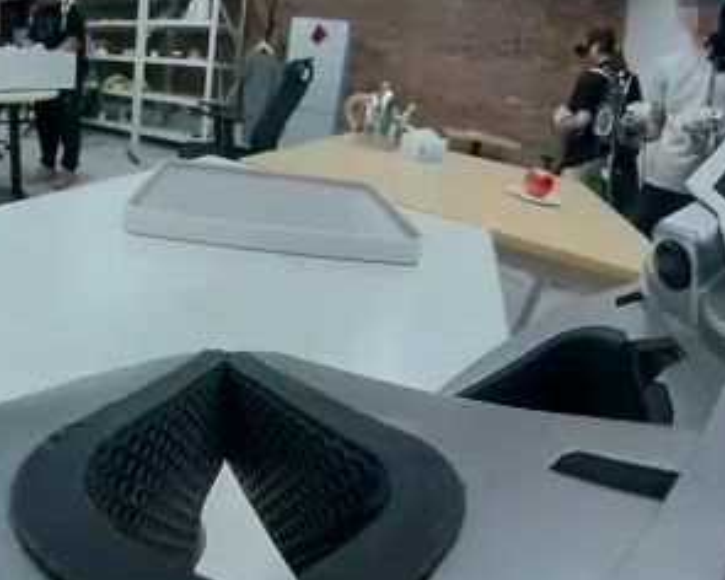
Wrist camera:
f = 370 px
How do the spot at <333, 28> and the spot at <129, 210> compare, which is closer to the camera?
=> The closer one is the spot at <129, 210>.
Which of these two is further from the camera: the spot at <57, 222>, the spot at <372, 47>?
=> The spot at <372, 47> is further away.
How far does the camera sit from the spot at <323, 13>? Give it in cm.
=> Close to 306 centimetres.
